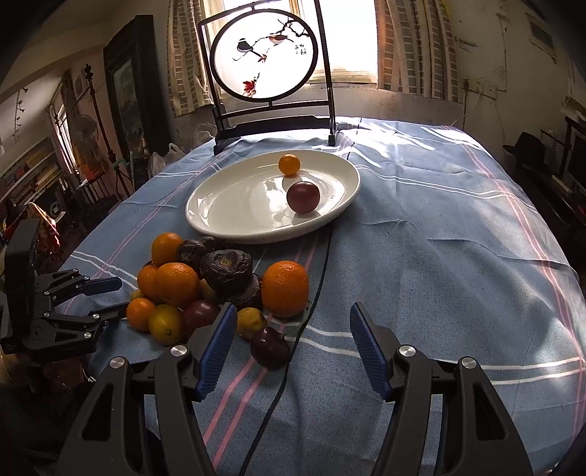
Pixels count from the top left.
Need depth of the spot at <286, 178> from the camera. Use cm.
37.3
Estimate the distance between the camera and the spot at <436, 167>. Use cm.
36.9
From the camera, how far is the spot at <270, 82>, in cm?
49.5
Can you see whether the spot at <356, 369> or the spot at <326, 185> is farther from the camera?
spot at <326, 185>
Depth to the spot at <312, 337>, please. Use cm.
16.3
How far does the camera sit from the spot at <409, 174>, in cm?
35.7
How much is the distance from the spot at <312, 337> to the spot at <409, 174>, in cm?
34.2
